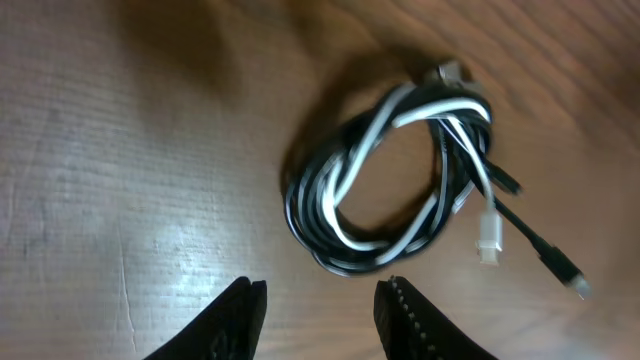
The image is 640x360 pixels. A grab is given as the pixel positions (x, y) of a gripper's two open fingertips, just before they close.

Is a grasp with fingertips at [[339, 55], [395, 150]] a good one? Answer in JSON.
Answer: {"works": true}

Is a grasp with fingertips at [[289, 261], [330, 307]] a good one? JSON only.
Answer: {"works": false, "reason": "misses"}

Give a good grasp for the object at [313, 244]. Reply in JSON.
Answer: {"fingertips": [[424, 190], [461, 255]]}

